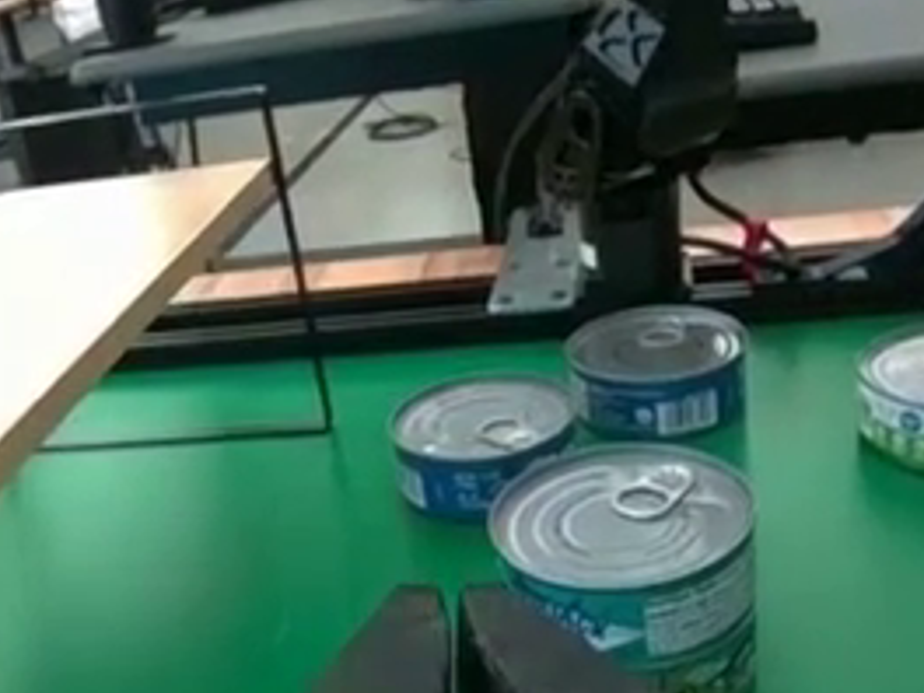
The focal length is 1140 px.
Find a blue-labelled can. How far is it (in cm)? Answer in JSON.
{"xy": [628, 568], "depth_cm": 34.5}
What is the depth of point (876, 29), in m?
0.947
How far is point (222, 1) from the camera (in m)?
1.148
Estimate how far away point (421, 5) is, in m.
0.955
